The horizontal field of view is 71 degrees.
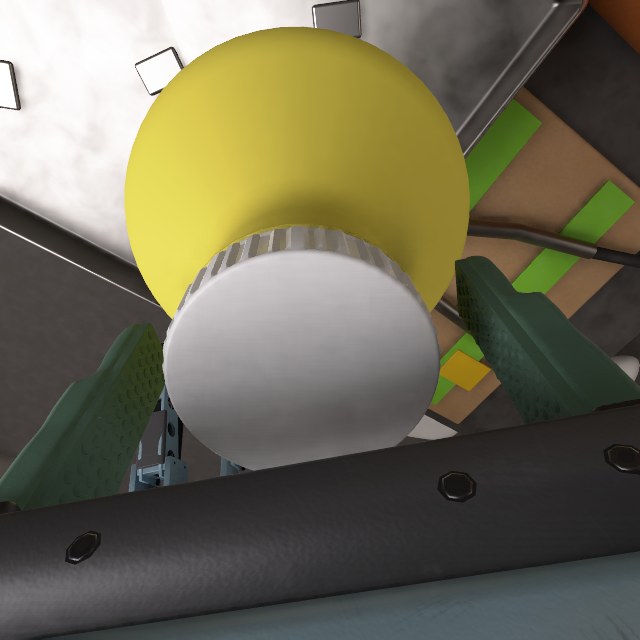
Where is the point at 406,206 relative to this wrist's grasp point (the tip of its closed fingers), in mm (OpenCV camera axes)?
(35, -39, 5)

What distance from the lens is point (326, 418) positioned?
0.372 feet

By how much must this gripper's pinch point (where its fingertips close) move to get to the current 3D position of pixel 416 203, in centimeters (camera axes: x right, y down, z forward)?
(4.0, -4.1, 1.0)

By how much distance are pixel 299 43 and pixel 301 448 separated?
5.56 inches

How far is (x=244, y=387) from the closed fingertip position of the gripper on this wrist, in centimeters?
5.0

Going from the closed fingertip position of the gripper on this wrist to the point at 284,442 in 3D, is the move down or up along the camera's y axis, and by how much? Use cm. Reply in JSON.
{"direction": "down", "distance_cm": 3.3}

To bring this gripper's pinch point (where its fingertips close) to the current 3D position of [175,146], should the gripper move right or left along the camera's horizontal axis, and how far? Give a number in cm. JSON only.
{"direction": "left", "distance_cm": 4.7}

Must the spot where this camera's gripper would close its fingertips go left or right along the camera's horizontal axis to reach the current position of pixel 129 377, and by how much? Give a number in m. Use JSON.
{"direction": "left", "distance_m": 0.050}

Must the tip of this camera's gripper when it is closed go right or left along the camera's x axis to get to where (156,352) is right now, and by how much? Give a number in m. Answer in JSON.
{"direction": "left", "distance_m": 0.050}

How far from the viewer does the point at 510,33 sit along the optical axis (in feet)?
1.739

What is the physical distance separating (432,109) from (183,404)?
0.145 m

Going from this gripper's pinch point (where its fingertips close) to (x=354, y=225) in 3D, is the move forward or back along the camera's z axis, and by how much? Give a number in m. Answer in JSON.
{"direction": "back", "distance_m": 0.022}

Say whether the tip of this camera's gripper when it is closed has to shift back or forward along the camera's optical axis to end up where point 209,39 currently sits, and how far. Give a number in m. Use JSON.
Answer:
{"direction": "forward", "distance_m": 0.381}

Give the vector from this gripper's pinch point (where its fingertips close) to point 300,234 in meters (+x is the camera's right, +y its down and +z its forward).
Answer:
(0.001, -0.018, -0.054)

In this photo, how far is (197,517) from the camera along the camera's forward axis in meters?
0.061

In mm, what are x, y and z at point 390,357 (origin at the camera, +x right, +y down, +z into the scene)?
(16, 9, 105)

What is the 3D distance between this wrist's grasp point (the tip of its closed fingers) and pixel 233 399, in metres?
0.050

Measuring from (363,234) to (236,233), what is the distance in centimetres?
3.7

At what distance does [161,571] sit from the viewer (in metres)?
0.056

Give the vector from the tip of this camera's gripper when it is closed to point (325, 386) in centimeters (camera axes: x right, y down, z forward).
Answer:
(0.6, 1.7, -4.4)
